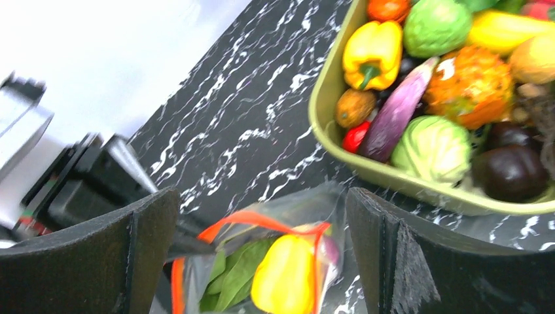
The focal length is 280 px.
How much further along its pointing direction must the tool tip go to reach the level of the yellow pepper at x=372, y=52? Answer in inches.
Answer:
9.1 inches
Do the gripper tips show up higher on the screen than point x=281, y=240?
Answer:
yes
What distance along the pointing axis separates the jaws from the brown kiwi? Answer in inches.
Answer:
8.5 inches
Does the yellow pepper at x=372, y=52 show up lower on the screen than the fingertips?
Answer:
no
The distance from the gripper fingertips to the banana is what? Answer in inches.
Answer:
15.8 inches
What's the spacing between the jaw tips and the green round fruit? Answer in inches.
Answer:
12.3 inches
